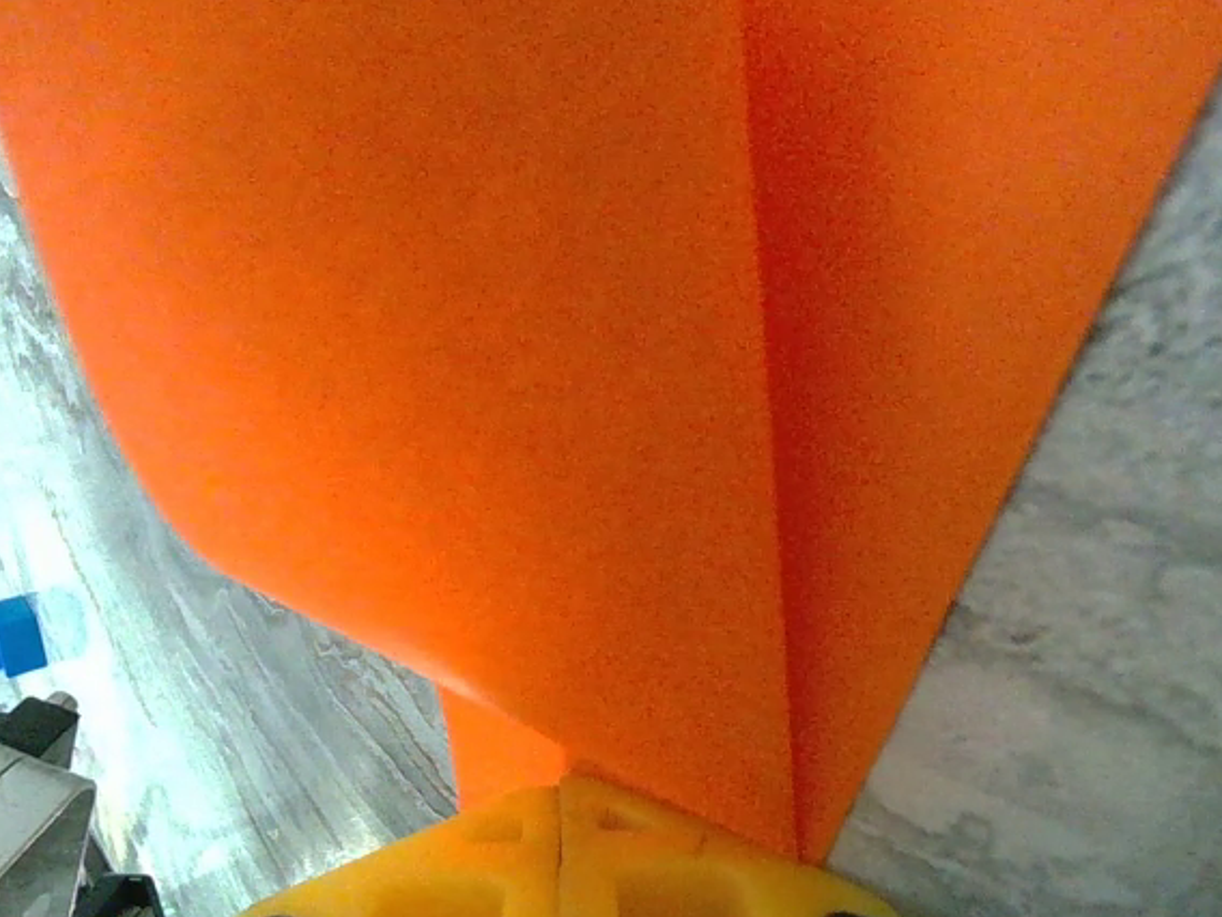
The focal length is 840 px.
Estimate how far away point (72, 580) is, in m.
0.324
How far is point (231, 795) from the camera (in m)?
0.216
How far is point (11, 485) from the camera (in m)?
0.396
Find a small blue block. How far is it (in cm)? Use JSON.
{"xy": [7, 625], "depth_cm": 42.8}
